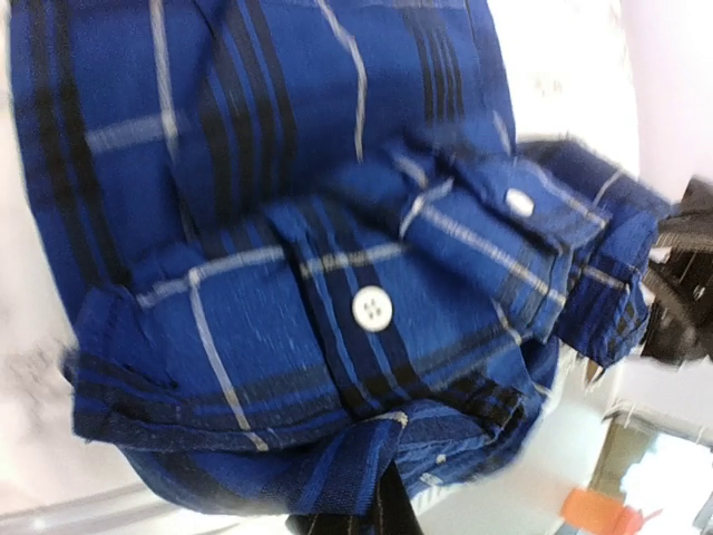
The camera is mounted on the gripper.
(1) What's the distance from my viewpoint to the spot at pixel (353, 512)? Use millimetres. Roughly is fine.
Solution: 64 mm from the camera.
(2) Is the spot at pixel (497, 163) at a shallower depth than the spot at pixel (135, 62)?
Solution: No
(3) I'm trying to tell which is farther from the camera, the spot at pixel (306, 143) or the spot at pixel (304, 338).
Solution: It's the spot at pixel (306, 143).
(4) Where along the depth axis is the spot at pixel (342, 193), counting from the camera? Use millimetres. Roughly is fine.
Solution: The camera is 117 mm from the spot at pixel (342, 193).
